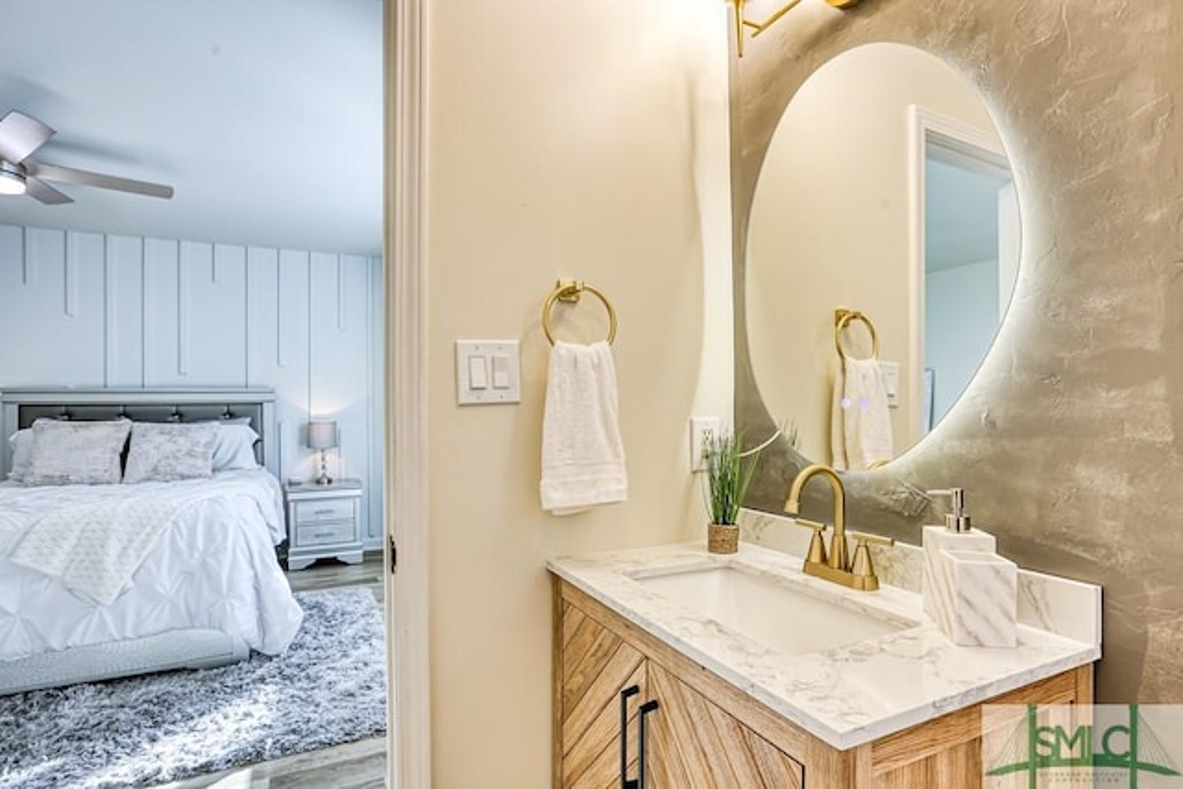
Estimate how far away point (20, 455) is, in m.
3.81
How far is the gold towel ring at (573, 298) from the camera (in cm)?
131.4
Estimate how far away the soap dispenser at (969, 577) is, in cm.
84.1
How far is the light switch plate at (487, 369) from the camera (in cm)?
124.1
